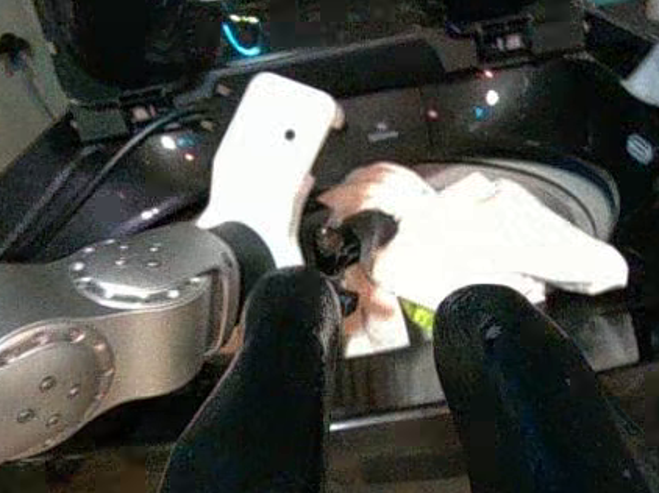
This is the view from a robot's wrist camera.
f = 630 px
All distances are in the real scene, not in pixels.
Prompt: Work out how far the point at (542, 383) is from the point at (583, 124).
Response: about 482 millimeters

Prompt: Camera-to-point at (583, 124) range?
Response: about 504 millimeters

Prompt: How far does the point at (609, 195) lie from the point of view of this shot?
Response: about 465 millimeters

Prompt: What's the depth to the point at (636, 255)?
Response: about 388 millimeters

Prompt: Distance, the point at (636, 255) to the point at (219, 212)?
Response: about 263 millimeters

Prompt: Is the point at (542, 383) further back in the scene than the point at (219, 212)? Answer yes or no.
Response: no

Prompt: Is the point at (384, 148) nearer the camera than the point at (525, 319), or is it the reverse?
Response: the point at (525, 319)

